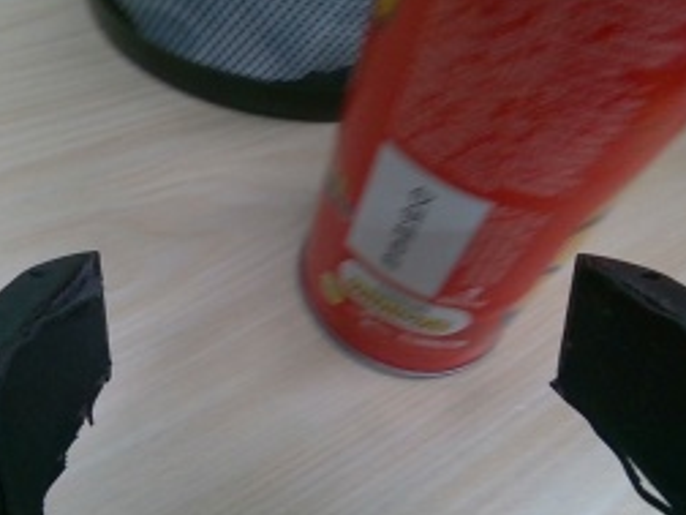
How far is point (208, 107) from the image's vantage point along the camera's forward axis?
0.23 meters

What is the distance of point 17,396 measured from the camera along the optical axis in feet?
0.22

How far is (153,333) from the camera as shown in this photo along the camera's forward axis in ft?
0.55

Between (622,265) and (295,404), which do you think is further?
(295,404)

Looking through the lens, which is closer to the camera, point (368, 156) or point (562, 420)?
point (368, 156)

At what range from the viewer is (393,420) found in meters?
0.17

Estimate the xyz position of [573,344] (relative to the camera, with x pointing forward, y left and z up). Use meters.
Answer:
(0.101, -0.037, -0.014)

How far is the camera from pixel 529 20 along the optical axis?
9.4 centimetres

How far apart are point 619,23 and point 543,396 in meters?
0.12

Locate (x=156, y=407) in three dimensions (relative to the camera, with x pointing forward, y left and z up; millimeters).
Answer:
(155, 50, -40)

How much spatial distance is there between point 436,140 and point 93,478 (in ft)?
0.37

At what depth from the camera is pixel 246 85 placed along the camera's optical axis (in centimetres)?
21.9

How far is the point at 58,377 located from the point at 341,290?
0.309 ft

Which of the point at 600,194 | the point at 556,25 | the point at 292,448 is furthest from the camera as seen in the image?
the point at 292,448

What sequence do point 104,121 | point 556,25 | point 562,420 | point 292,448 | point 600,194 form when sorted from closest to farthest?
point 556,25 < point 600,194 < point 292,448 < point 562,420 < point 104,121

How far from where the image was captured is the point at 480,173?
116 mm

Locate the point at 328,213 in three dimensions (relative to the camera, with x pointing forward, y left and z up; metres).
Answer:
(0.156, 0.004, 0.011)

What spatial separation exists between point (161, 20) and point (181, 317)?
0.11 m

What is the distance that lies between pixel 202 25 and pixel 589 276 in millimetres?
163

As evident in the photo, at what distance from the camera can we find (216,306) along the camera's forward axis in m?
0.18

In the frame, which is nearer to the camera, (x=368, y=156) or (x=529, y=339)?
(x=368, y=156)

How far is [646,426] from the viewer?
85mm
